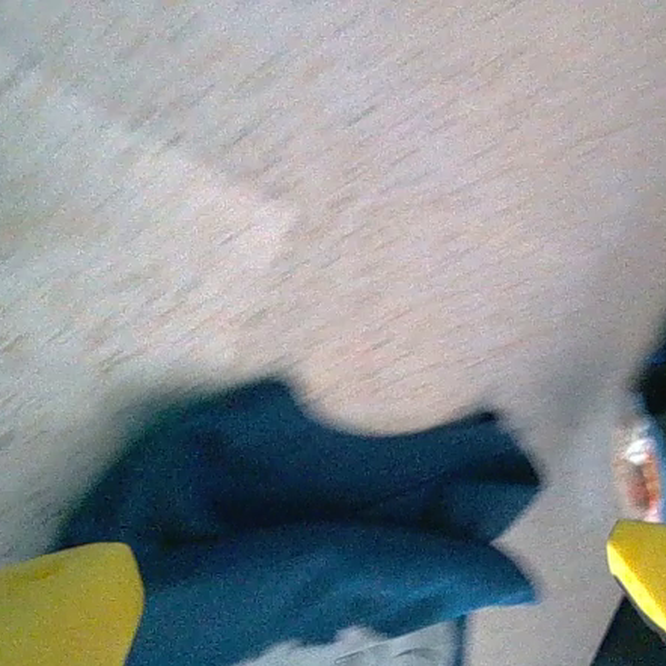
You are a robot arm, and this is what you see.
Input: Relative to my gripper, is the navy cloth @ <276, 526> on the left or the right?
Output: Left.
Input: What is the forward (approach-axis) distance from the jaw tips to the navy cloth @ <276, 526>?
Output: 7.0cm.
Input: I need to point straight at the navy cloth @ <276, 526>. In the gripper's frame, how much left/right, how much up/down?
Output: Left: 4.3cm / down: 5.5cm.
